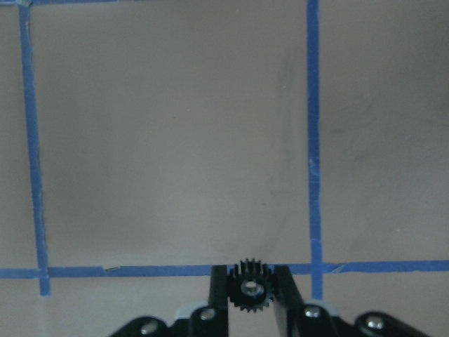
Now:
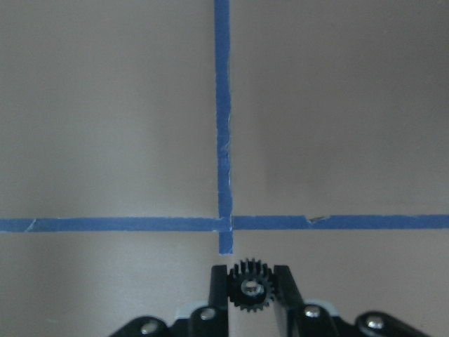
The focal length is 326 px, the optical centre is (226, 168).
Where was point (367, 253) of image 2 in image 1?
[150, 294]
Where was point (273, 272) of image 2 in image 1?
on the gripper
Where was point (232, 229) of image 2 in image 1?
[49, 277]
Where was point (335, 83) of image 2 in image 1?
[117, 169]
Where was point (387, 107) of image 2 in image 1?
[156, 186]
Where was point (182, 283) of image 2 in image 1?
[14, 318]
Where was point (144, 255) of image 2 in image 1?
out of view
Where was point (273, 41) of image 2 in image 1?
[70, 138]
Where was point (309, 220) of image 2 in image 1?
[105, 270]
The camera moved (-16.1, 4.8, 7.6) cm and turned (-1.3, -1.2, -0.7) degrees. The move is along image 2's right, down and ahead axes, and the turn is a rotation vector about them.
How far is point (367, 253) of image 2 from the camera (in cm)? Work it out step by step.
Same point in image 1: (150, 294)
Lens distortion: small
Corrected for the turn = (150, 294) rotated by (1.3, 1.2, 0.7) degrees = (156, 284)
Disparity in x = 156 − 367 = -211 px
Pixels from centre = 156 − 226 = -70 px
Depth = (focal length × move right − pixels from centre × move ahead) ÷ disparity = (326 × (-16.1) − (-70) × 7.6) ÷ (-211) = (-5248.6 − (-532)) ÷ (-211) = -4716.6 ÷ (-211) = 22.4 cm
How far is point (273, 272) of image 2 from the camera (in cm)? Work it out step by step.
Same point in image 1: it moves with the camera, so can't triangulate
Estimated depth ≈ 15.1 cm
